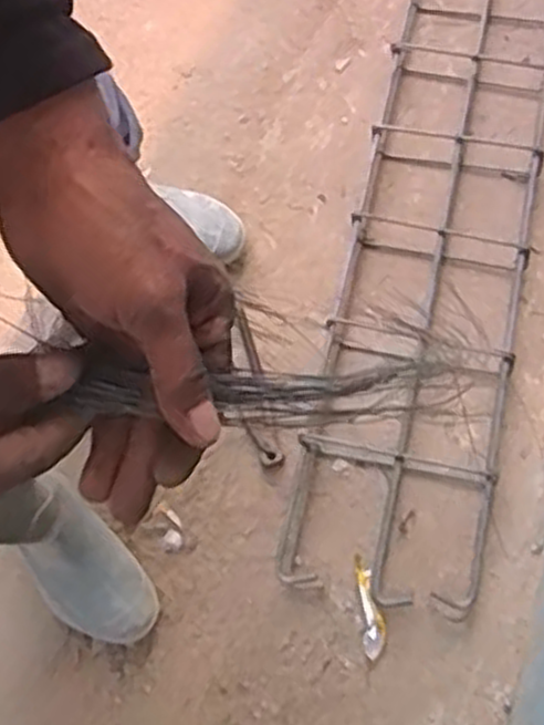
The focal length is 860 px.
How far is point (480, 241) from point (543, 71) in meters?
0.279

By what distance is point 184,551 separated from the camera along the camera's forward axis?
3.593 ft

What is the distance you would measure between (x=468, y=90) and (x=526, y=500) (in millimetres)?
586

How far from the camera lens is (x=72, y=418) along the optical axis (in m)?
0.378

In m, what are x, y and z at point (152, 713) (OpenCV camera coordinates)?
(-0.132, 0.391, 1.048)

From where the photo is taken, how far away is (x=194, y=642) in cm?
106.8

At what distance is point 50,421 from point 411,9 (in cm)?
111.0

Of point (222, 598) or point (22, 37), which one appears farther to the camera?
point (222, 598)

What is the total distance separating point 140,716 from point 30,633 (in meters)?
0.161

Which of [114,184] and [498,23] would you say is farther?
[498,23]

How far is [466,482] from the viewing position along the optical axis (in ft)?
3.453

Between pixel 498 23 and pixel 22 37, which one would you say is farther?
pixel 498 23

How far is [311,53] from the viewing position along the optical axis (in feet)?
4.190

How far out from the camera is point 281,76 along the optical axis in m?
1.275

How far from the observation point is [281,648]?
1046 mm

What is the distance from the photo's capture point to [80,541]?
1.043 meters

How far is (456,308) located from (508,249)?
0.104 meters

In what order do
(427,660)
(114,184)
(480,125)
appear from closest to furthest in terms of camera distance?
(114,184)
(427,660)
(480,125)

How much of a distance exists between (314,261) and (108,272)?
2.766 feet

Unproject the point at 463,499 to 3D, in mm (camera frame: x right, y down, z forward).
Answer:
(231, 161, 1049)

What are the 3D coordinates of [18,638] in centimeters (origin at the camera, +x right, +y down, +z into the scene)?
(-29.2, 31.4, 107.7)

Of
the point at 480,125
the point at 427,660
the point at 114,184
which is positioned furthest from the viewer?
the point at 480,125

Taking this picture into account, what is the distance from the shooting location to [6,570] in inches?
43.09
